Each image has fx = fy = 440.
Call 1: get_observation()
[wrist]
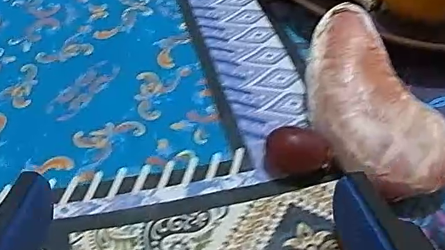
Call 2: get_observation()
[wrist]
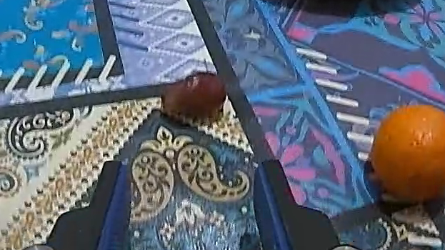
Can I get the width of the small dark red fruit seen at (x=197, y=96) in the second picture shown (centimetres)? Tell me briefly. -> 2.5 cm wide.
